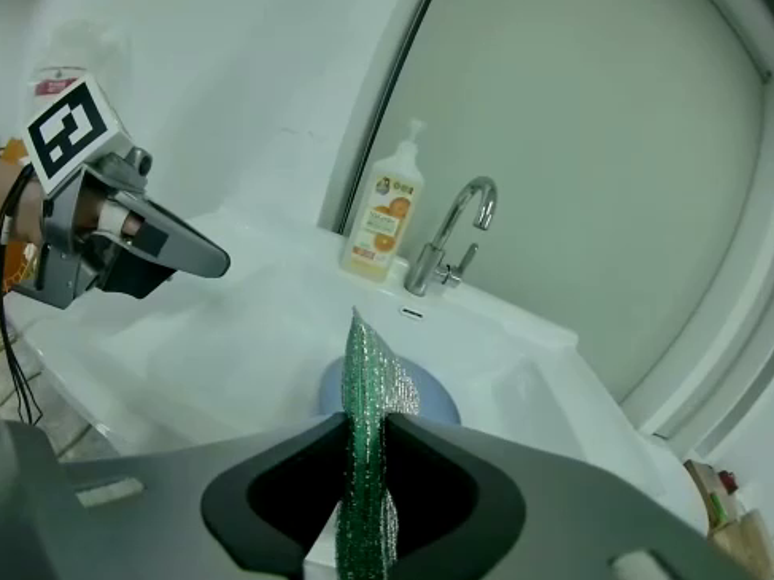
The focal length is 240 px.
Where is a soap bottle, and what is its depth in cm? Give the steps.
Pixel: (393, 185)
Endpoints: (362, 187), (414, 207)
Span in pixels = √((414 - 362)² + (207 - 187)²) = 56 px
Actual span ≈ 9.7 cm
Distance from the camera = focal length · actual span / span in pixels = 240 · 9.7 / 56 = 41.6 cm
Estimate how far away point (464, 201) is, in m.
0.394
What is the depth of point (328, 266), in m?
0.469
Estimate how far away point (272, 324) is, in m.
0.438
